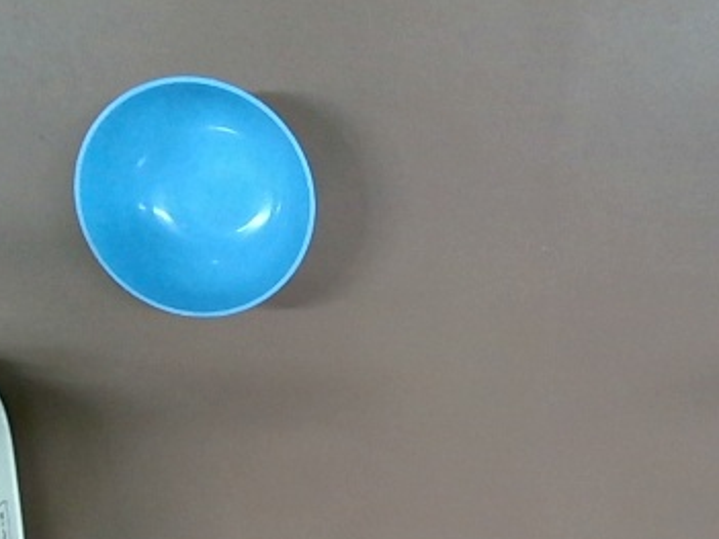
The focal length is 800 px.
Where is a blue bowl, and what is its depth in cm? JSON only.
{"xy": [195, 197], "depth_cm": 48.6}
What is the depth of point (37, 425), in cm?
54.6
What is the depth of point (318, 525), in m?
0.57
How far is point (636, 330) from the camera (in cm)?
53.5
